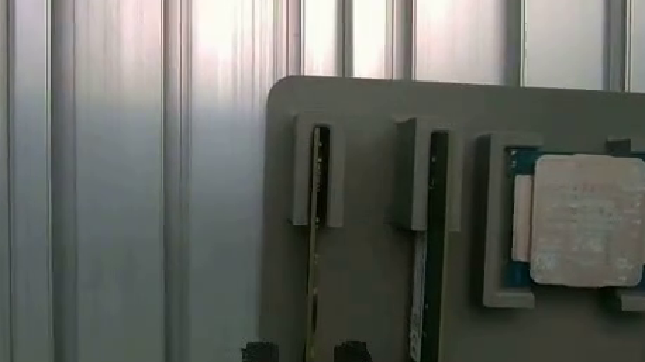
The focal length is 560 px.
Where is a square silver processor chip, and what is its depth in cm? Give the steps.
Position in the image: (593, 200)
Endpoints: (589, 286), (596, 155)
Apparent size = sqrt((596 - 589)^2 + (286 - 155)^2) = 131 px
True size ≈ 4.3 cm
Depth = focal length * true size / apparent size = 560 * 4.3 / 131 = 18.4 cm
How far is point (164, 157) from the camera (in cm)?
19.9
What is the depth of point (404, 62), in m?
0.200
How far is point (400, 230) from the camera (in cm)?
19.1
